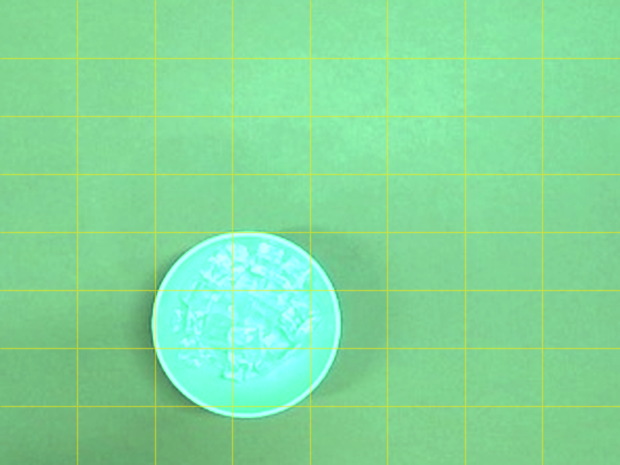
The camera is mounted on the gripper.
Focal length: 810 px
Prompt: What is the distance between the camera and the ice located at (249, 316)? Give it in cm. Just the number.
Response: 59.4

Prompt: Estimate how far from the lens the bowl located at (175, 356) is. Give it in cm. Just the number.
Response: 58.3

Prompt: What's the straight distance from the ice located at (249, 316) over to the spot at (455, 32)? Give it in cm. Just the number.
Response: 26.5

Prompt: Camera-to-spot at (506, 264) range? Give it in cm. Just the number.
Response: 63.7

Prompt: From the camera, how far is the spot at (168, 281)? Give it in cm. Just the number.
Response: 57.1

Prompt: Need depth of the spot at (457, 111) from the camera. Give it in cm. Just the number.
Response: 62.9

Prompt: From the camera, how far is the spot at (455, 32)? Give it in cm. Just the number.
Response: 62.7

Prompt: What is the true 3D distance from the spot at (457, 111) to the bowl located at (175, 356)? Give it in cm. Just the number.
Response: 28.3

